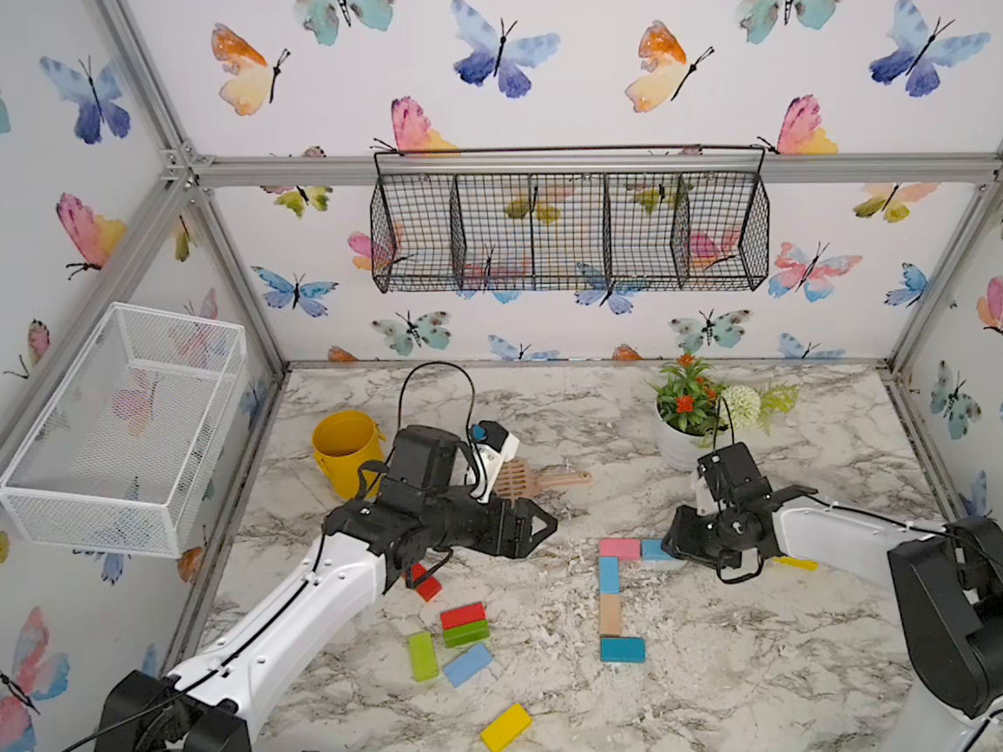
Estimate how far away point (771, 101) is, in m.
0.909
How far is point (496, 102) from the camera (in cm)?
90.8
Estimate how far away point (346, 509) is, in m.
0.609
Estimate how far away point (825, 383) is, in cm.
121.2
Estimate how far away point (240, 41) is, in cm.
84.1
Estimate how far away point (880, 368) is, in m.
1.259
